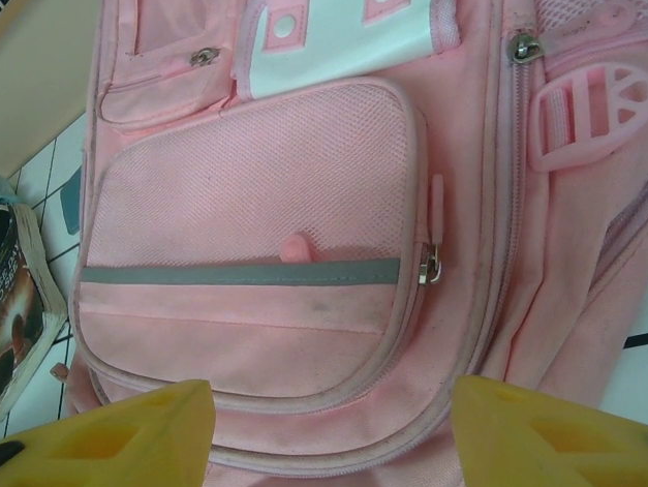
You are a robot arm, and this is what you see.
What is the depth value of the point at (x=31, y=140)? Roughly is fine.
601 mm.

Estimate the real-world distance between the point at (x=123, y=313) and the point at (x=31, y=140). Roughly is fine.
528 mm.

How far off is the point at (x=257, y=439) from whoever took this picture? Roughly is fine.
171 mm.

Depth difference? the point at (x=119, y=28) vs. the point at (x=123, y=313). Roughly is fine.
63 mm.

